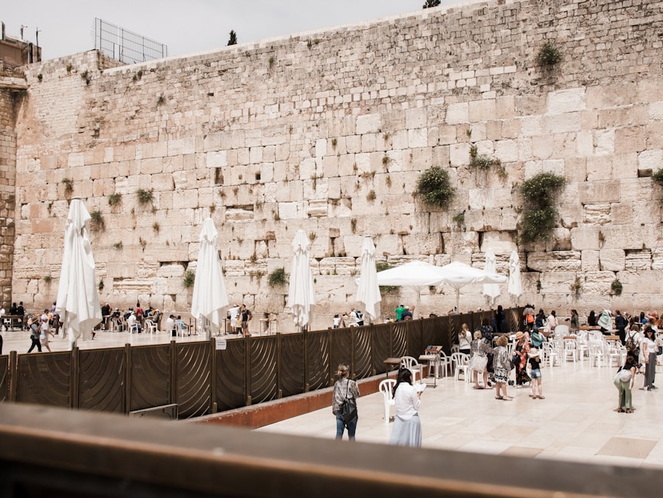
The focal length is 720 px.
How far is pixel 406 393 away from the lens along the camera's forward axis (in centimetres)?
653

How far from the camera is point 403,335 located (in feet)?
40.7

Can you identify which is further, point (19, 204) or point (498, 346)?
point (19, 204)

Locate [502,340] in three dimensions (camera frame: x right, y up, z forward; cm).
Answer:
(255, -136, 1077)

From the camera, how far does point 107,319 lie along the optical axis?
21.8m

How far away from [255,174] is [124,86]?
5.54 metres

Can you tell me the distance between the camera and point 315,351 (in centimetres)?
1027

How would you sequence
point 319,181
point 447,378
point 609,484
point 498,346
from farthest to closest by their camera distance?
point 319,181
point 447,378
point 498,346
point 609,484

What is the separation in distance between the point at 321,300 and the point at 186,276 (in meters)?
4.31

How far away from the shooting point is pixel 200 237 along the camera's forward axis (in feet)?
40.1

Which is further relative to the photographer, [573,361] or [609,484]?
[573,361]

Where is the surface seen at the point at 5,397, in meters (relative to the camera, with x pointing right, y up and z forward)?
(-2.80, -1.27, 6.20)

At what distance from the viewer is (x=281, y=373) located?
954cm

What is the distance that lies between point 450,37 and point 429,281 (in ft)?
25.4

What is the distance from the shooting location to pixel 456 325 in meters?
14.3

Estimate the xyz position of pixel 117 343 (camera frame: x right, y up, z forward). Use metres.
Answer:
(-5.14, -2.26, 17.35)

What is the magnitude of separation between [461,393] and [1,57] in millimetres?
20301

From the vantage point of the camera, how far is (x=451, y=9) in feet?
61.4

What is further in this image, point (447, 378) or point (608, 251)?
point (608, 251)

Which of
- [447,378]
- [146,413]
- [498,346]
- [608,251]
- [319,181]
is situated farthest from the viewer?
[319,181]

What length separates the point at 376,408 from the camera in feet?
32.9

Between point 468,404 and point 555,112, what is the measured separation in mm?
10111

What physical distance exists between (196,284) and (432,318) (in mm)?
4404
